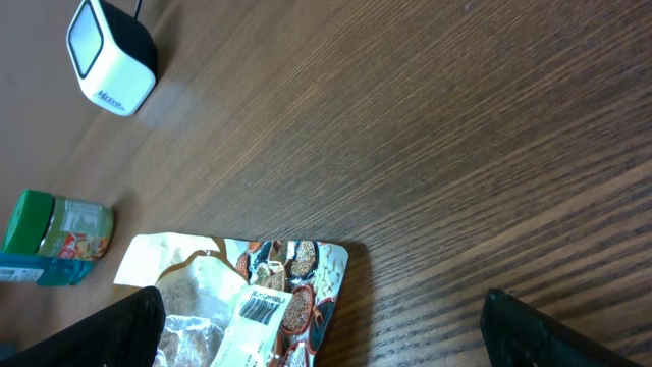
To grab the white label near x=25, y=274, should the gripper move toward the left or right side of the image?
Left.
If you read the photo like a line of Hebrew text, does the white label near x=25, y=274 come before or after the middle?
After.
